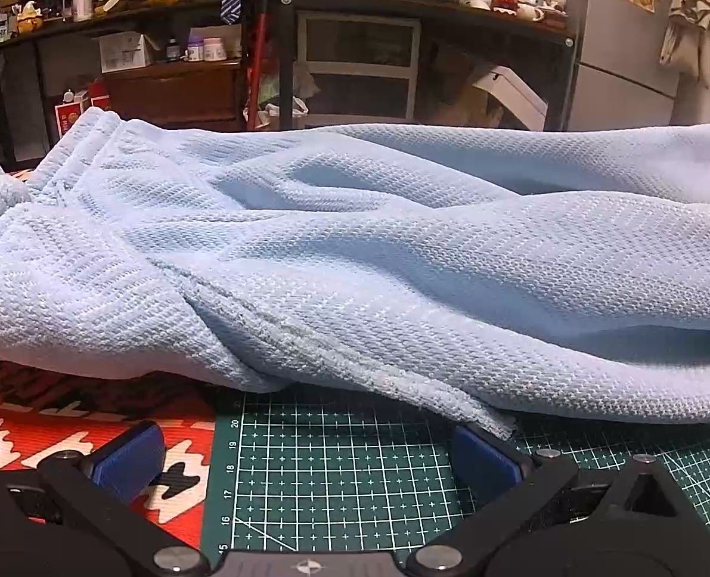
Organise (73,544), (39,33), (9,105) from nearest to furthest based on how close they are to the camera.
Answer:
(73,544)
(39,33)
(9,105)

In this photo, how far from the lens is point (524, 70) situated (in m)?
1.340

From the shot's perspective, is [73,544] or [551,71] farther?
[551,71]

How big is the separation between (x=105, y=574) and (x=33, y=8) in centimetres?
187.1

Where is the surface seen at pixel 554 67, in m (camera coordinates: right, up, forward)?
(0.695, 0.767, 1.287)

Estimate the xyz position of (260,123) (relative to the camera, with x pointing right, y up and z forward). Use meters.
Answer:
(-0.298, 0.548, 1.374)

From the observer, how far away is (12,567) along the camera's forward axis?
1.62 inches

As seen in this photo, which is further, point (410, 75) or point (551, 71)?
point (410, 75)

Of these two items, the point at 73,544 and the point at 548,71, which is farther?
the point at 548,71

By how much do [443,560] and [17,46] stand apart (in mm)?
2207

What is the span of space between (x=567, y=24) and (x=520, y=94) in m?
0.337

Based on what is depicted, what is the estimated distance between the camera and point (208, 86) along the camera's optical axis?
1.316m

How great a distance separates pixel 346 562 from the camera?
58 millimetres

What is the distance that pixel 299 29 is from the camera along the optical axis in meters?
1.400

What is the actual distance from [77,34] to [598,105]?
198.8 cm

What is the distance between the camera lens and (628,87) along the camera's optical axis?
1233mm

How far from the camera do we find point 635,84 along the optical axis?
122.5 cm

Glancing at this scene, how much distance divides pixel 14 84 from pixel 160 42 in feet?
2.745

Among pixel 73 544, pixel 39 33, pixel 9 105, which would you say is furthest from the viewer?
pixel 9 105

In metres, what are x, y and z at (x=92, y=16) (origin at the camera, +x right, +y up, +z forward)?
(-0.862, 0.972, 1.120)

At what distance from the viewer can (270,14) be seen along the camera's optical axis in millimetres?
1152

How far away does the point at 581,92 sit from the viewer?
1.262 m

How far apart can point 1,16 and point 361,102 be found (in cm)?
149.6
